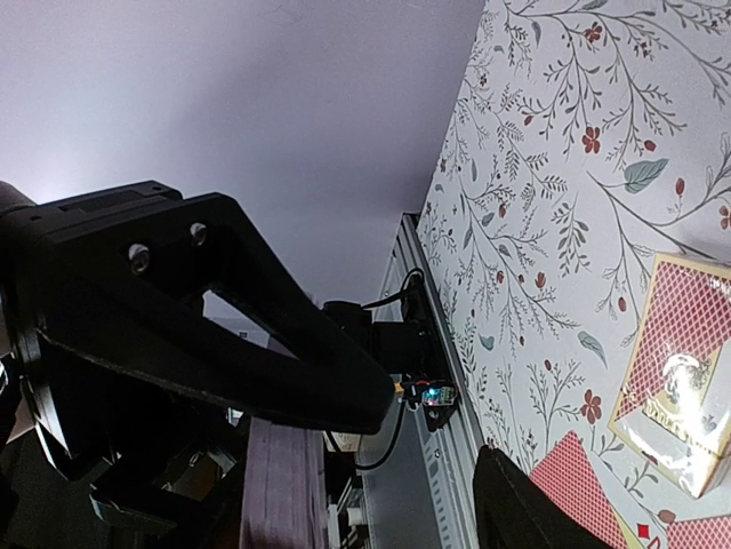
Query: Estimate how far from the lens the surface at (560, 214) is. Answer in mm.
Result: Roughly 241 millimeters.
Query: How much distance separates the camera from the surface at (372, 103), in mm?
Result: Looks like 478 millimeters.
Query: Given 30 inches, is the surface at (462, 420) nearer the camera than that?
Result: Yes
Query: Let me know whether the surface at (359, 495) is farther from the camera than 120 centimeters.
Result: No
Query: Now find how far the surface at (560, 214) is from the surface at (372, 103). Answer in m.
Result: Straight line: 0.323 meters.
